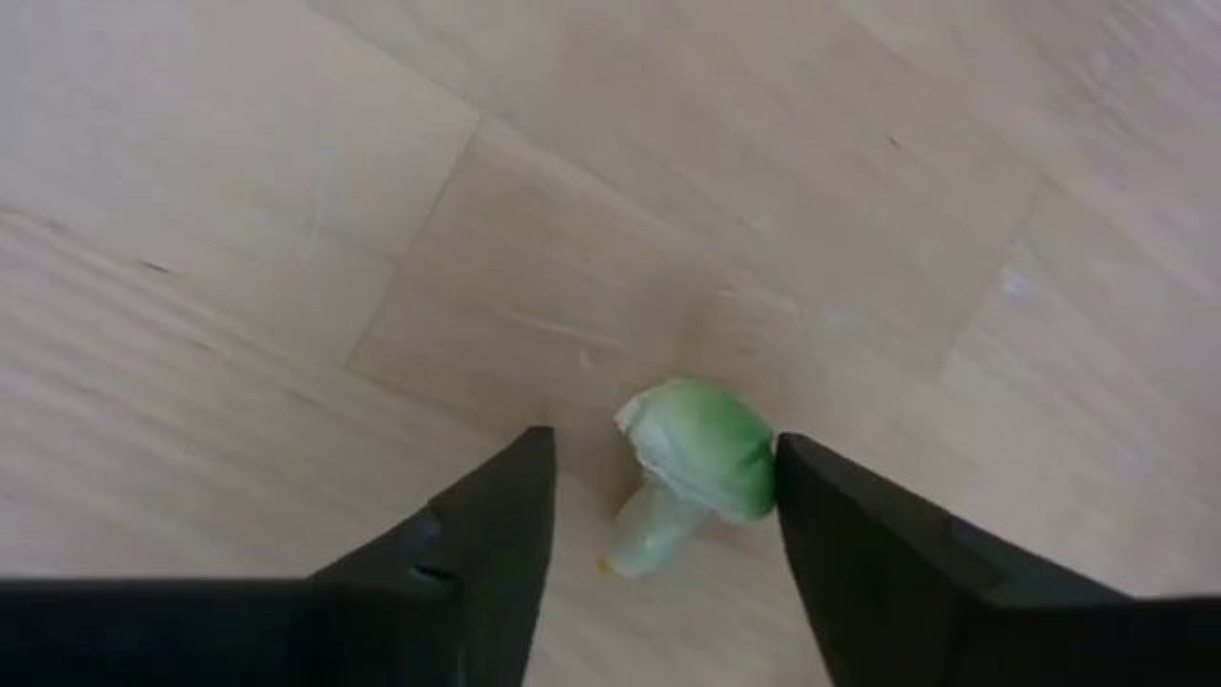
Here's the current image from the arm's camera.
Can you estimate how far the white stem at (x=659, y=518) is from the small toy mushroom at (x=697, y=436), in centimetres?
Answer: The actual distance between the small toy mushroom at (x=697, y=436) and the white stem at (x=659, y=518) is close to 1.8 centimetres.
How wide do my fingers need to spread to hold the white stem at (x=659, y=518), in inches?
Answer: The width of the white stem at (x=659, y=518) is 0.4 inches.
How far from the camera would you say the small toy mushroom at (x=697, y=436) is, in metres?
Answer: Measured from the camera, the small toy mushroom at (x=697, y=436) is 0.102 metres away.
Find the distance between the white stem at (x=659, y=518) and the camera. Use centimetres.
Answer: From the lens, the white stem at (x=659, y=518) is about 10.9 centimetres away.
